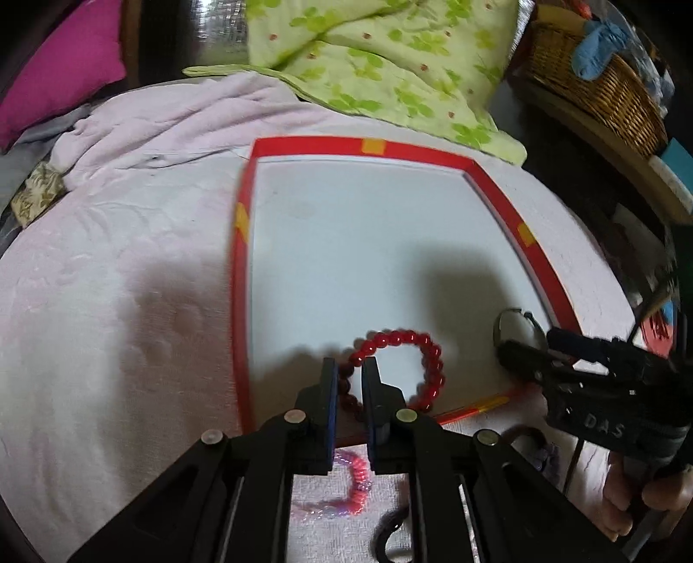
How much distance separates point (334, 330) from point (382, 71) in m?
0.64

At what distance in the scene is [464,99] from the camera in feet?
1.68

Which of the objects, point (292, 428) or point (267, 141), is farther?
point (267, 141)

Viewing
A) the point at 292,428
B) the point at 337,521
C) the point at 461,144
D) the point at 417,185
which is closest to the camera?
the point at 292,428

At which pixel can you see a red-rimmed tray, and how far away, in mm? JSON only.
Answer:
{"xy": [241, 277], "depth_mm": 151}

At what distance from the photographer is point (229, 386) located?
13.3cm

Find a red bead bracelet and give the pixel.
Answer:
(427, 351)

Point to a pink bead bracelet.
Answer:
(351, 481)

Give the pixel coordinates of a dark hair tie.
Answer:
[386, 533]

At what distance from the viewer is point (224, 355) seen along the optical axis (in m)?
0.14

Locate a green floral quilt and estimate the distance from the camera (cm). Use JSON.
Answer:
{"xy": [368, 69], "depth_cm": 45.2}

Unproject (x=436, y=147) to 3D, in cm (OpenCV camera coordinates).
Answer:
(15.8, -26.3, 39.4)

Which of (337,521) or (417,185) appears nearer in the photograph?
(337,521)

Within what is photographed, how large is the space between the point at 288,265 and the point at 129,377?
12.9 centimetres

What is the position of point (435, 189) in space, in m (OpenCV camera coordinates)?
(0.097, -0.118, 0.262)

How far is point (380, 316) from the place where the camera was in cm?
16.4

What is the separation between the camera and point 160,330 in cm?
13.9

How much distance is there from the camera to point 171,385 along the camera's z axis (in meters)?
0.12

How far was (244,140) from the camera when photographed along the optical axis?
0.30 m

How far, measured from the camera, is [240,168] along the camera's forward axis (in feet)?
0.84

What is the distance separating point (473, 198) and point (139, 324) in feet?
1.13

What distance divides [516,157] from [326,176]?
0.54 meters
